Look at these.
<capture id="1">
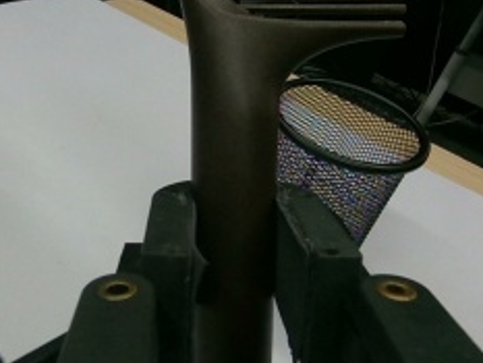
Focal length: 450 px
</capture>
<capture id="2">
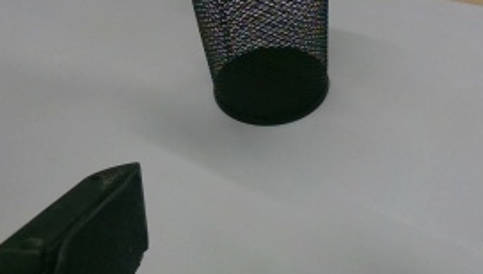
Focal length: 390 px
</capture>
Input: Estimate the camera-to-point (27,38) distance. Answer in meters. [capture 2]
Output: 0.378
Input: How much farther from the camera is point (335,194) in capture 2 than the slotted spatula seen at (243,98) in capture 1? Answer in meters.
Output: 0.130
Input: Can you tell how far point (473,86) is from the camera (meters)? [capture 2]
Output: 0.255
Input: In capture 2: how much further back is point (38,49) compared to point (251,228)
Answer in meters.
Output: 0.157
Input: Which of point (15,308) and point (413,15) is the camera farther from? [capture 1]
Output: point (413,15)
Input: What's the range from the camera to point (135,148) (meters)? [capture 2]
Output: 0.259
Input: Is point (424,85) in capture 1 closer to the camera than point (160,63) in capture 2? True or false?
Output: False.
